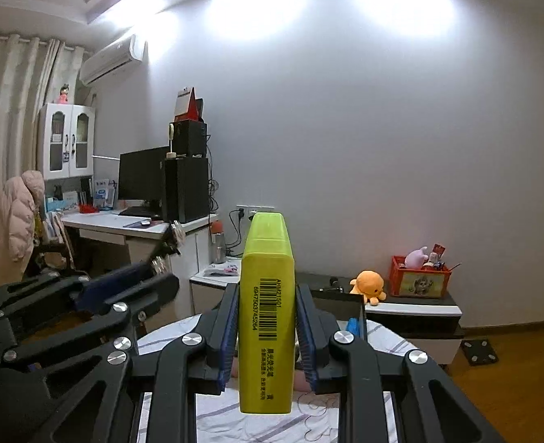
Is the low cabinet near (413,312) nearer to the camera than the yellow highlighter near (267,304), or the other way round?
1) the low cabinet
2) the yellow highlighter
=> 2
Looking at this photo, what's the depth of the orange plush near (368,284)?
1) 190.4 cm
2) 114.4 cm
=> 2
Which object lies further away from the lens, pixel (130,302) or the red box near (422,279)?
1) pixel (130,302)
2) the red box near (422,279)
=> 2
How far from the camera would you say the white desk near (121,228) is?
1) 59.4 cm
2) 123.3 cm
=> 2
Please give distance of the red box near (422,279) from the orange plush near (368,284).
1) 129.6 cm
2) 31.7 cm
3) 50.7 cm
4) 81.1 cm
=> 2
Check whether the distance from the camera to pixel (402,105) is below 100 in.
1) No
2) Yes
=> 2
